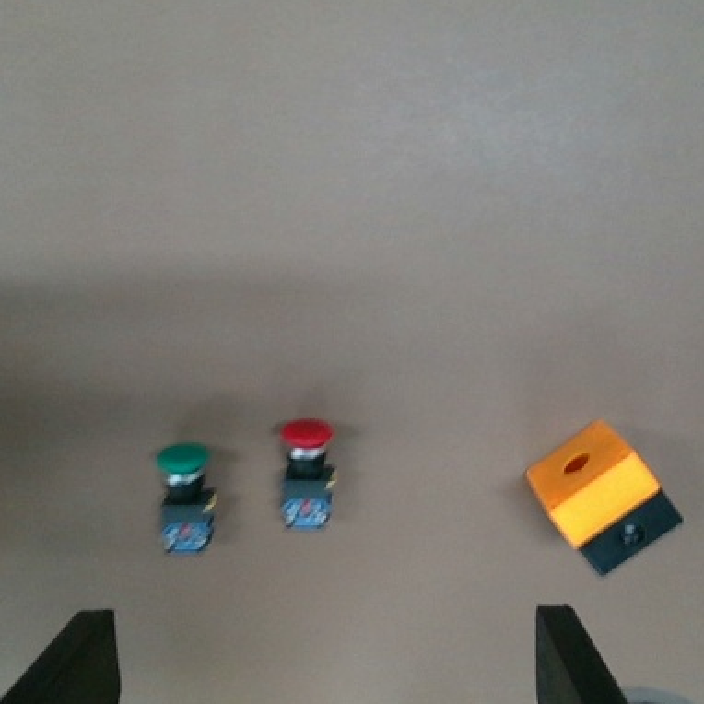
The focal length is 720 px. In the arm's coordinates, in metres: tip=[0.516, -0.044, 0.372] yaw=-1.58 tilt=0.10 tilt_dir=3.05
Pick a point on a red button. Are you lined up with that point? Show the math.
Red button: pixel (305, 432)
Going straight down, the gripper lands at: (357, 330)
Error right in the picture ≈ -0.039 m
Error up in the picture ≈ -0.072 m
Picture right, in the arm's axes = (cos(yaw), sin(yaw)) = (cos(-1.58), sin(-1.58)) = (-0.009, -1.000)
Picture up, in the arm's axes = (-sin(yaw), cos(yaw)) = (1.000, -0.009)
Move = error right * picture right + error up * picture up = -0.039 * (-0.009, -1.000) + (-0.072) * (1.000, -0.009) = (-0.072, 0.040) m
Target = tip + move = (0.516, -0.044) + (-0.072, 0.040) = (0.444, -0.004) m
Distance to move = sqrt((-0.072)^2 + 0.040^2) = 0.082 m
Lined up (within 0.02 m)? 0.082 >= 0.02, so no
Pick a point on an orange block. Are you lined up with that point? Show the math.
Orange block: pixel (592, 478)
Going straight down, the gripper lands at: (357, 330)
Error right in the picture ≈ 0.161 m
Error up in the picture ≈ -0.095 m
Picture right, in the arm's axes = (cos(yaw), sin(yaw)) = (cos(-1.58), sin(-1.58)) = (-0.009, -1.000)
Picture up, in the arm's axes = (-sin(yaw), cos(yaw)) = (1.000, -0.009)
Move = error right * picture right + error up * picture up = 0.161 * (-0.009, -1.000) + (-0.095) * (1.000, -0.009) = (-0.096, -0.160) m
Target = tip + move = (0.516, -0.044) + (-0.096, -0.160) = (0.420, -0.204) m
Distance to move = sqrt((-0.096)^2 + (-0.160)^2) = 0.187 m
Lined up (within 0.02 m)? 0.187 >= 0.02, so no
